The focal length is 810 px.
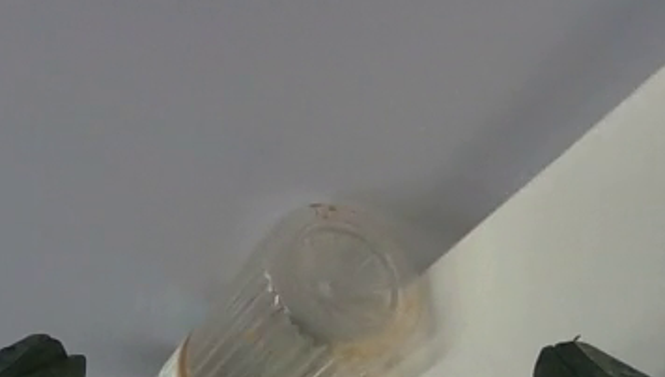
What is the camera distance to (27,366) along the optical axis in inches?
4.86

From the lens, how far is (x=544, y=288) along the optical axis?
197 mm

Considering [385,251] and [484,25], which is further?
[385,251]

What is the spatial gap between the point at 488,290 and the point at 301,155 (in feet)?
0.205

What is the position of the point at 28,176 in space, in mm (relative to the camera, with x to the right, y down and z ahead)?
(-87, -3, 233)

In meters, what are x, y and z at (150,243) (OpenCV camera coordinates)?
(-0.059, 0.018, 0.262)

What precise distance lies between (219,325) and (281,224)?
4.5cm

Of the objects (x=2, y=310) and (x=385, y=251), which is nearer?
(x=385, y=251)

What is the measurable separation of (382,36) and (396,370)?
0.360 ft

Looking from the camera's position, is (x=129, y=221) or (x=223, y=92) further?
(x=129, y=221)

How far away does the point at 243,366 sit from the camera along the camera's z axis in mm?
259

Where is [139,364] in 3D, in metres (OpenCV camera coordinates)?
(-0.082, 0.075, 0.338)

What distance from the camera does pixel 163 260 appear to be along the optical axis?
0.270m

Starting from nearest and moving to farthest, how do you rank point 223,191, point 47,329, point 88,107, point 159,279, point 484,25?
point 484,25 < point 88,107 < point 223,191 < point 159,279 < point 47,329

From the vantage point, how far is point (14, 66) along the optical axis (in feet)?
0.648

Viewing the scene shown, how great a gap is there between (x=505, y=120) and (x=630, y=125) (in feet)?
0.114

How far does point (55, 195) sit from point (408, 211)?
0.105m

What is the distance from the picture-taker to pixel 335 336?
0.237m

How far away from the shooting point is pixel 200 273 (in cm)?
27.8

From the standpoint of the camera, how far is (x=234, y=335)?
25.7 cm

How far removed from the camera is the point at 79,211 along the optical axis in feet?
0.810

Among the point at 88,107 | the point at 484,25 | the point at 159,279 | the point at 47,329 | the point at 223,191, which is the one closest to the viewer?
the point at 484,25

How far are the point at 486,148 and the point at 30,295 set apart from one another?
17.4 cm
